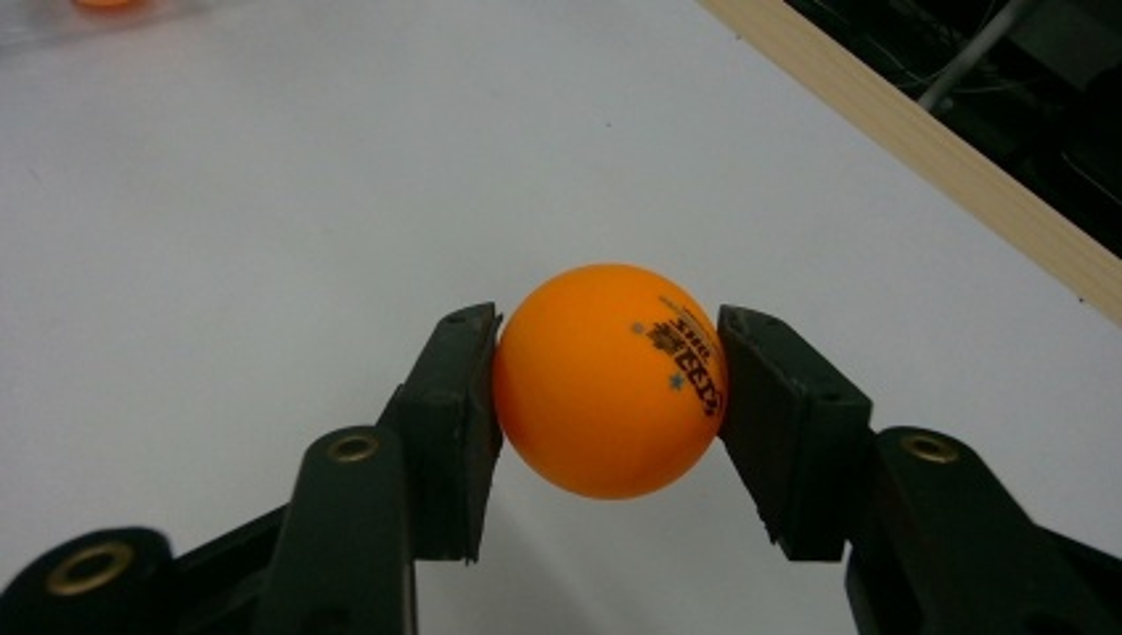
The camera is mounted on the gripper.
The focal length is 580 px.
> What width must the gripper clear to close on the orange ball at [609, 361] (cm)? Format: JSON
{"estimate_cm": 3.5}
